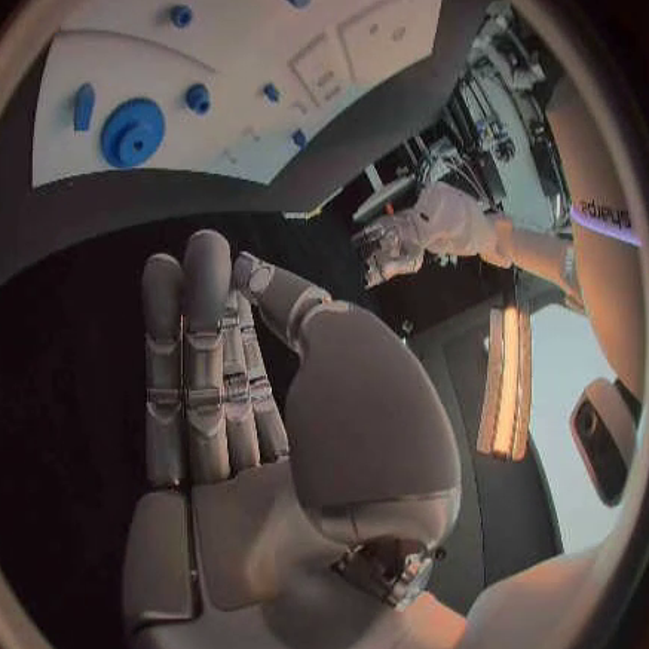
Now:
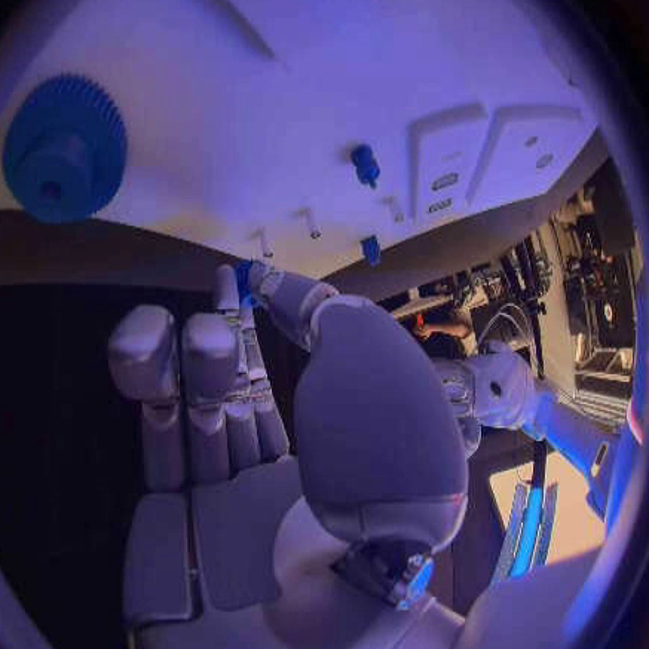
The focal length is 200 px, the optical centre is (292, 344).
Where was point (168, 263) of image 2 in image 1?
[172, 192]
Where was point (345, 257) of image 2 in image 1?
[286, 151]
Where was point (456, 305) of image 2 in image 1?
[421, 184]
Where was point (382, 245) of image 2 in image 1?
[308, 136]
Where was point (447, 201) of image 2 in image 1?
[336, 88]
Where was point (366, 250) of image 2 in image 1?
[298, 142]
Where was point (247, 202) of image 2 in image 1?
[216, 135]
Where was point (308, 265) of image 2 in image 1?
[261, 166]
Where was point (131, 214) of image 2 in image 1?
[156, 160]
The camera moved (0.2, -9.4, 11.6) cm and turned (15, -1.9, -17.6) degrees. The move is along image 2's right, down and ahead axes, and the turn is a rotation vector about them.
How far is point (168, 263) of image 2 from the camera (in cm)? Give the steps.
Same point in image 1: (172, 192)
Lens distortion: too large to triangulate
Depth: about 15.9 cm
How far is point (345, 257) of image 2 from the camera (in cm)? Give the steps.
Same point in image 1: (286, 151)
Lens distortion: too large to triangulate
Depth: about 24.7 cm
